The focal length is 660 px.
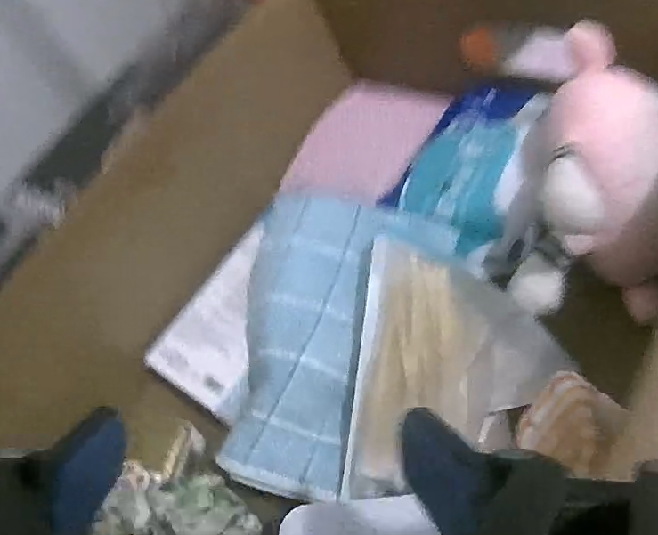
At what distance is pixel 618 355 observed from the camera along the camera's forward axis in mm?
290

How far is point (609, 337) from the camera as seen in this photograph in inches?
11.69

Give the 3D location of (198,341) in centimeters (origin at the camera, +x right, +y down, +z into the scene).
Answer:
(-7.7, 4.3, 38.2)

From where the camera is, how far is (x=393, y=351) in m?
0.30

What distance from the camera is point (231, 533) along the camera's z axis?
286 mm

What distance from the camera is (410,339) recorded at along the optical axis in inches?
12.05

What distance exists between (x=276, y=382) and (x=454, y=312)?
0.305 feet

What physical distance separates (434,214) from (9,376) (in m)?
0.24

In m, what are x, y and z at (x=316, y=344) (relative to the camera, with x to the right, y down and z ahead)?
(-0.006, 0.038, 0.326)

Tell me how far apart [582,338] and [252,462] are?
16.9 centimetres

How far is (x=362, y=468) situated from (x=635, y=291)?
15.4cm

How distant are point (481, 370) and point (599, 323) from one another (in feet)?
0.22

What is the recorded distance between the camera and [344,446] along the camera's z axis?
30.0cm

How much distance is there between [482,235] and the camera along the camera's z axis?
33.1 cm

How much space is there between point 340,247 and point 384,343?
0.07 metres

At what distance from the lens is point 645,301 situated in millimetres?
289

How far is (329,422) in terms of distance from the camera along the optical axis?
1.027 ft

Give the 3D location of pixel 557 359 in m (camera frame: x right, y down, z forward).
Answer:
(0.109, 0.042, 0.297)
